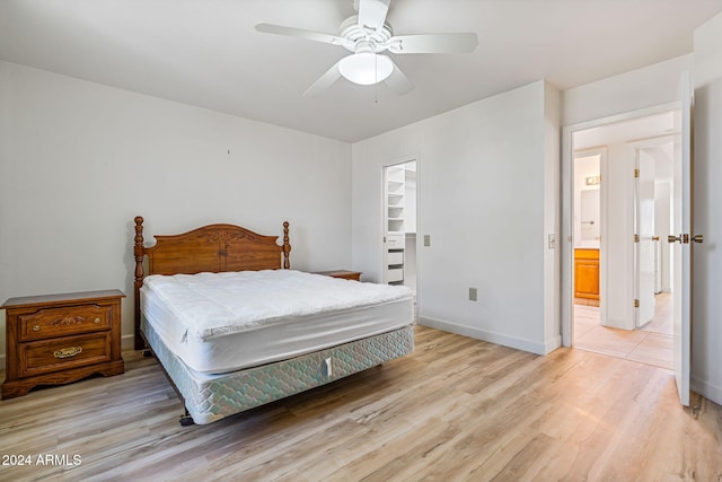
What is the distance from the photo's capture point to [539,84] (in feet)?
9.89

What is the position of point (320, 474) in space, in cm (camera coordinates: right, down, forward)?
(-18, 107, 152)

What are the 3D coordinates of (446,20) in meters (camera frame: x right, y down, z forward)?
(0.56, -1.44, 2.17)

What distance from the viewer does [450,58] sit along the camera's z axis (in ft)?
8.61

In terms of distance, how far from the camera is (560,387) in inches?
93.7

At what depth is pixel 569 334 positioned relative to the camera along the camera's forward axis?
3.23 m

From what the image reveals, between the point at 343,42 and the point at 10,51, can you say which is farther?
the point at 10,51

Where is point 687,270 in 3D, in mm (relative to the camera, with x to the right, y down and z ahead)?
(2018, 181, 2053)

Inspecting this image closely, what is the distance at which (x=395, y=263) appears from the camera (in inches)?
215

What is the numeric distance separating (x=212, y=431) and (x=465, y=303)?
2.70 metres

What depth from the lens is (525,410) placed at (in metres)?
2.08

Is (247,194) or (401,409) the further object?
(247,194)

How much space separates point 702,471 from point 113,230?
445cm

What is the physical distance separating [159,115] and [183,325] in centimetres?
265

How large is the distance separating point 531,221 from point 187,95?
3605 mm

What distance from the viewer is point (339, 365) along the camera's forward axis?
7.14 feet

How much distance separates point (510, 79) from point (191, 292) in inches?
127

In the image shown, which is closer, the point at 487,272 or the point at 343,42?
the point at 343,42

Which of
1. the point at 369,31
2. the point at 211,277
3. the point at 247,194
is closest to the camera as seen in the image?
the point at 369,31

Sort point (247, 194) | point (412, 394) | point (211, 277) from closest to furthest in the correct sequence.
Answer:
point (412, 394) → point (211, 277) → point (247, 194)

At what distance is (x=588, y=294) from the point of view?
5.17 metres

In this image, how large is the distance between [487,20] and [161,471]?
3.12 metres

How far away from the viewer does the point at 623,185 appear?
154 inches
